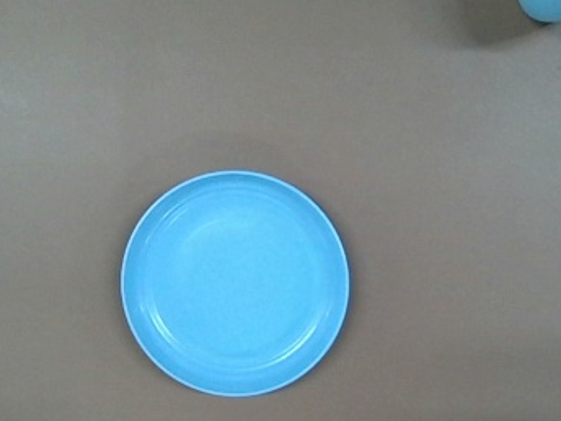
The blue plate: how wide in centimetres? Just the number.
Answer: 20.1
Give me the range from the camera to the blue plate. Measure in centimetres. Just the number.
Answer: 57.0
